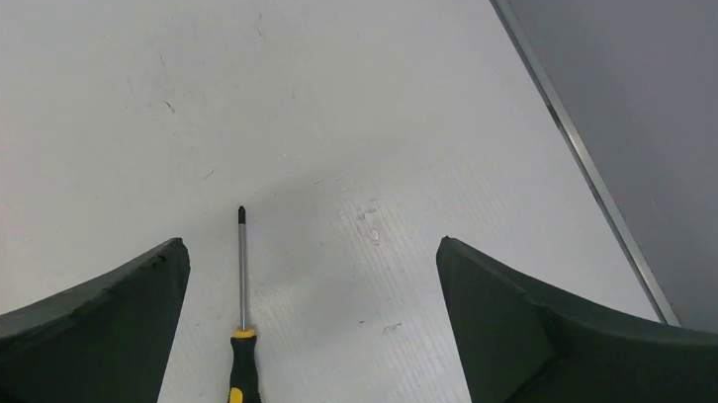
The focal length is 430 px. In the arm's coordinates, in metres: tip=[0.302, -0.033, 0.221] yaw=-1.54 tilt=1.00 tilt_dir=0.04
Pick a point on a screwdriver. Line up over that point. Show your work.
Screwdriver: pixel (243, 343)
Spot straight below the gripper: (319, 249)
Gap right in the image ≈ -0.059 m
Gap up in the image ≈ -0.073 m
Image right, in the arm's axes = (cos(yaw), sin(yaw)) = (cos(-1.54), sin(-1.54)) = (0.031, -1.000)
Image up, in the arm's axes = (-sin(yaw), cos(yaw)) = (1.000, 0.031)
Move = gap right * image right + gap up * image up = -0.059 * (0.031, -1.000) + (-0.073) * (1.000, 0.031) = (-0.075, 0.057) m
Target = tip + move = (0.302, -0.033) + (-0.075, 0.057) = (0.227, 0.024) m
Distance to move = sqrt((-0.075)^2 + 0.057^2) = 0.094 m
Lined up before moving (within 0.02 m)? 0.094 >= 0.02, so no
